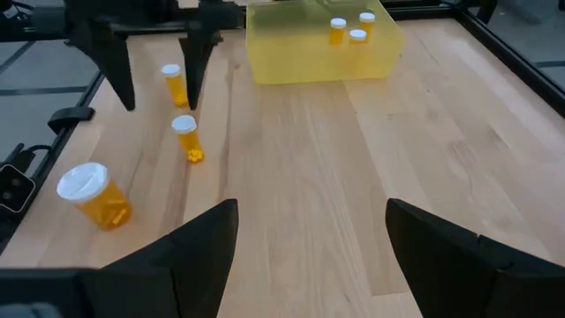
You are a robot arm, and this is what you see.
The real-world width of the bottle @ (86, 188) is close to 4.2 centimetres.
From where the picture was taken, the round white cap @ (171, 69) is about 40.8 centimetres away.
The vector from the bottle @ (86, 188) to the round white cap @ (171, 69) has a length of 21.2 centimetres.
